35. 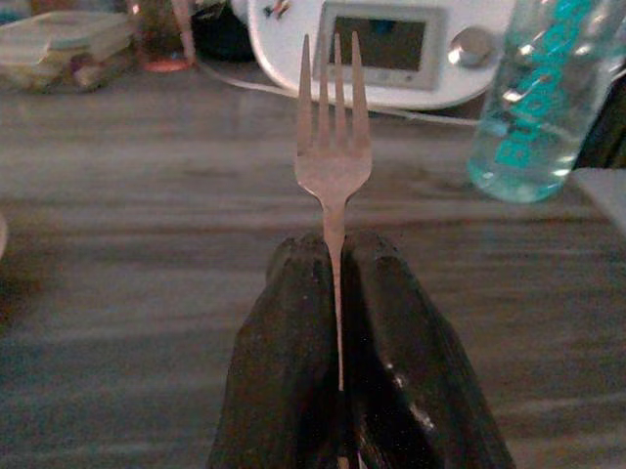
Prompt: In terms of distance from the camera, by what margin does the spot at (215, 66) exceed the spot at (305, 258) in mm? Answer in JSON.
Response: {"answer_mm": 447}

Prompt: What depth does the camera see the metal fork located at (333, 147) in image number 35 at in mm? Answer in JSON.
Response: {"answer_mm": 125}

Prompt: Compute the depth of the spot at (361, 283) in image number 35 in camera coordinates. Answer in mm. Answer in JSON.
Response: {"answer_mm": 72}

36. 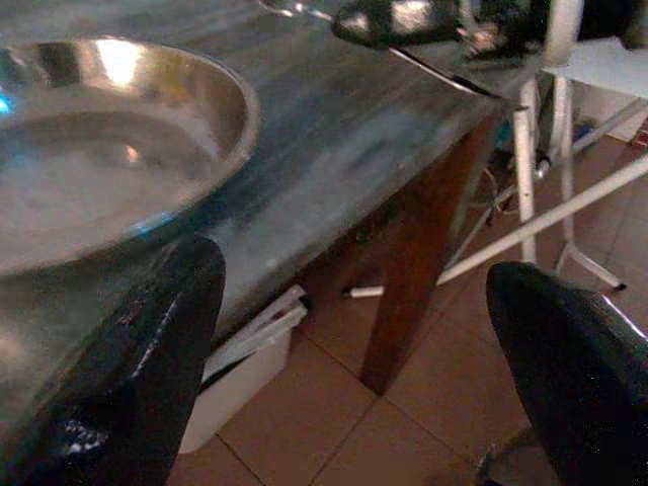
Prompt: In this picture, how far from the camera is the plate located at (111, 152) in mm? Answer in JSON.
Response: {"answer_mm": 183}

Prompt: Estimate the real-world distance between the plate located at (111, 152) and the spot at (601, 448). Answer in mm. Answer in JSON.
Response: {"answer_mm": 197}

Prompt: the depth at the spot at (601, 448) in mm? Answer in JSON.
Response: {"answer_mm": 62}

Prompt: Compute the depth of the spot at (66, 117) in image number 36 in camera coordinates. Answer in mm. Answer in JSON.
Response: {"answer_mm": 189}

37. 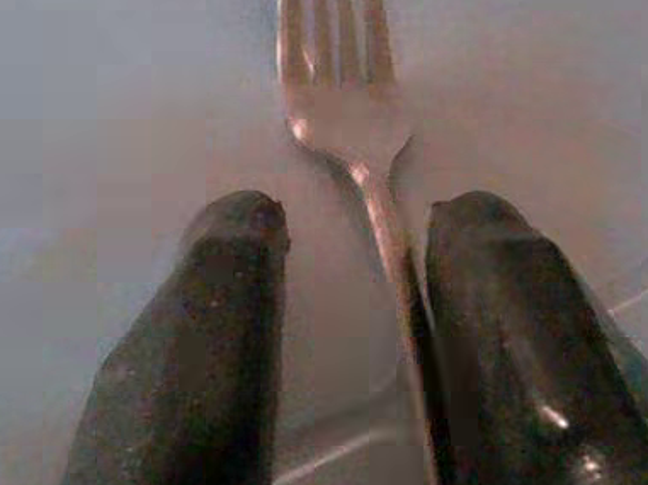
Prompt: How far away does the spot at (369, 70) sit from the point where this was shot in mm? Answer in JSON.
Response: {"answer_mm": 133}

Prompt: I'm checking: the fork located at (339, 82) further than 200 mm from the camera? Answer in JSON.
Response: {"answer": false}

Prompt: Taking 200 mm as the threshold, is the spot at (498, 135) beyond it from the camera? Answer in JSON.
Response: {"answer": false}

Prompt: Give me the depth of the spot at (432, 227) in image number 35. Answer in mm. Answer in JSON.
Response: {"answer_mm": 255}

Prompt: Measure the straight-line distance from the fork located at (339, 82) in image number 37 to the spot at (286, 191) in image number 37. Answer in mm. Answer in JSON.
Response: {"answer_mm": 29}

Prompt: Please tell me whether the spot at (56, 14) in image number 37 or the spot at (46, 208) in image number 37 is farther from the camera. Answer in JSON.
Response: {"answer": "spot at (56, 14) in image number 37"}

